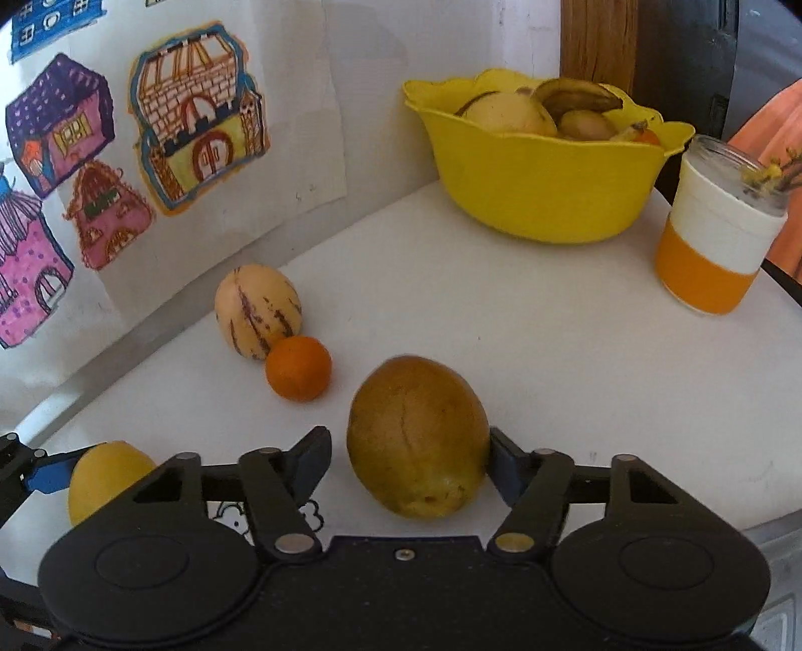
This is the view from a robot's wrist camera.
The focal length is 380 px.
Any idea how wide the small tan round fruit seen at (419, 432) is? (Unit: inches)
Probably around 1.9 inches.
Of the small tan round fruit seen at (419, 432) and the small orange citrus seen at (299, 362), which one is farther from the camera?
The small orange citrus, by depth.
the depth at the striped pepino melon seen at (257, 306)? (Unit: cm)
It's 17.8 centimeters away.
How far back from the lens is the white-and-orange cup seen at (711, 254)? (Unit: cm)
I'd estimate 16.9 centimeters.
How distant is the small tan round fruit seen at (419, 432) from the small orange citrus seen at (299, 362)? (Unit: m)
They're about 0.080 meters apart.
